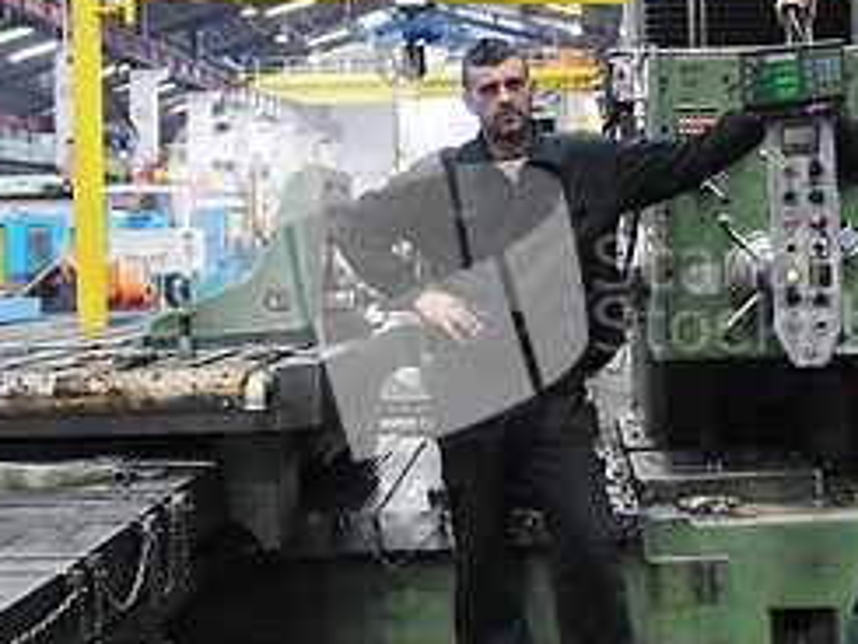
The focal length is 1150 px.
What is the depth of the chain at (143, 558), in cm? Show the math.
Edge pixels: (158, 515), (106, 604)
Physical size ~ 14.1 cm
Size in pixels = sqrt((158 - 106)**2 + (604 - 515)**2) = 103 px
Depth = focal length * physical size / size in pixels = 1150 * 14.1 / 103 = 157.4 cm
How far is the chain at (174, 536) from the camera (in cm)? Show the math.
Edge pixels: (174, 492), (178, 586)
Physical size ~ 13.9 cm
Size in pixels = sqrt((178 - 174)**2 + (586 - 492)**2) = 94 px
Depth = focal length * physical size / size in pixels = 1150 * 13.9 / 94 = 170.1 cm
